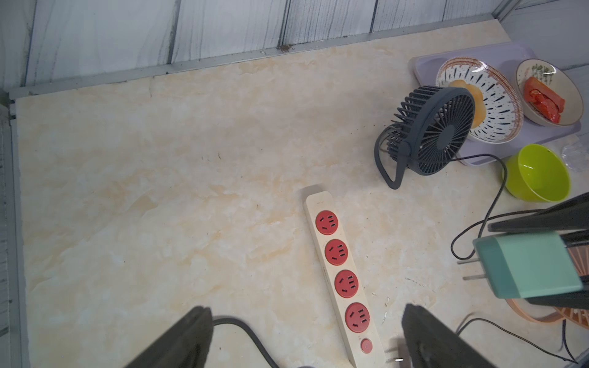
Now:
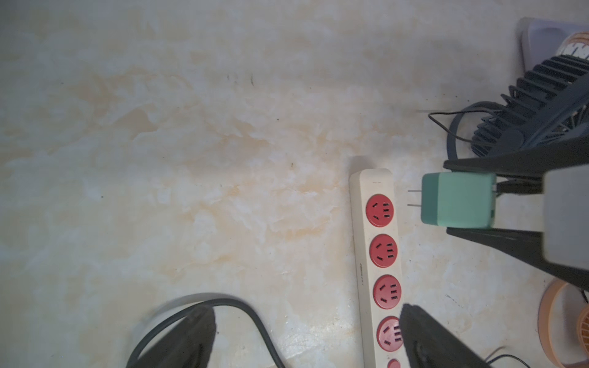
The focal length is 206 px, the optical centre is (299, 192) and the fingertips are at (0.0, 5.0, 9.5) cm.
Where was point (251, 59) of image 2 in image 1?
[216, 142]
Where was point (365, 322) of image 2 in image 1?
[337, 314]
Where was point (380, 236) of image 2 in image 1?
[331, 241]
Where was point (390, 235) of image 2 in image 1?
[339, 239]
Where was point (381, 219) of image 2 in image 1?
[329, 228]
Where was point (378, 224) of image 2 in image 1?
[327, 232]
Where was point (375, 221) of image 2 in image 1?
[324, 231]
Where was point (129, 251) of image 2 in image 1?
[146, 297]
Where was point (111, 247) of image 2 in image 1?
[133, 297]
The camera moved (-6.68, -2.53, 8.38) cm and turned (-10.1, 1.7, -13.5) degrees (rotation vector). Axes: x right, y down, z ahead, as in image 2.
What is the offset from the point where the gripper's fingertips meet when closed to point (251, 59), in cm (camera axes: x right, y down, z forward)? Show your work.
Match in image 1: (216, 142)
Lens distortion: small
Without the rotation = (216, 142) rotated by (10.1, -1.7, 13.5) degrees = (222, 80)
Disparity in x = 222 − 251 = -29 px
Pixels from centre = 222 − 299 = -77 px
Depth = (focal length × move right − pixels from centre × move ahead) / disparity = (206 × (-6.68) − (-77) × 8.38) / (-29) = (-1376.08 − (-645.26)) / (-29) = -730.82 / (-29) = 25.2 cm
Right of the camera ≈ -6.0 cm
Down from the camera ≈ -15.2 cm
From the fingertips = (right, down, depth) − fingertips = (-6.0, -15.2, 25.2) − (0.0, 5.0, 9.5) = (-6.0, -20.2, 15.7) cm
Is that point where the fingertips would close? no
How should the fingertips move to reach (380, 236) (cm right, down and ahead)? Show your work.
Match in image 1: (331, 241)
Lens distortion: small
Without the rotation = (331, 241) rotated by (10.1, -1.7, 13.5) degrees = (316, 209)
Disparity in x = 316 − 380 = -64 px
Pixels from centre = 316 − 299 = 17 px
Depth = (focal length × move right − pixels from centre × move ahead) / disparity = (206 × (-6.68) − 17 × 8.38) / (-64) = (-1376.08 − 142.46) / (-64) = -1518.54 / (-64) = 23.7 cm
Right of the camera ≈ 9.3 cm
Down from the camera ≈ 4.7 cm
From the fingertips = (right, down, depth) − fingertips = (9.3, 4.7, 23.7) − (0.0, 5.0, 9.5) = (9.3, -0.3, 14.2) cm
Is that point where the fingertips would close? no
